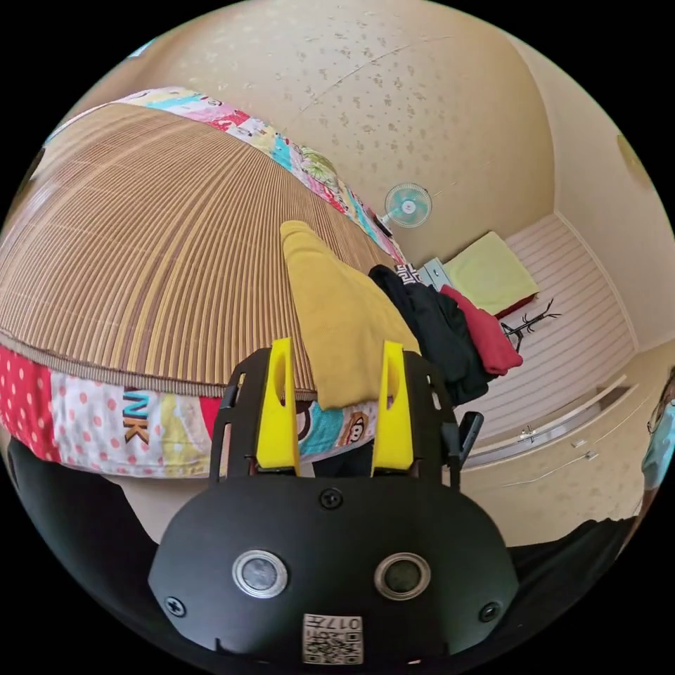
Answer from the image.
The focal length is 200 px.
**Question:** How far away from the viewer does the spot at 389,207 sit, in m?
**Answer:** Somewhere near 1.599 metres.

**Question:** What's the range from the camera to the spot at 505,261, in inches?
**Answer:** About 80.7 inches from the camera.

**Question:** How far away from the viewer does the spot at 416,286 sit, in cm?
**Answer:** 62.9 centimetres, roughly.

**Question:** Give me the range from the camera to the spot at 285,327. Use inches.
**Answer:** About 12.1 inches.

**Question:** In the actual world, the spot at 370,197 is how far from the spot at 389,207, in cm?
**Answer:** They're about 30.4 centimetres apart.

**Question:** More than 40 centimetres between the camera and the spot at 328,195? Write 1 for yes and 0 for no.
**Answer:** 1

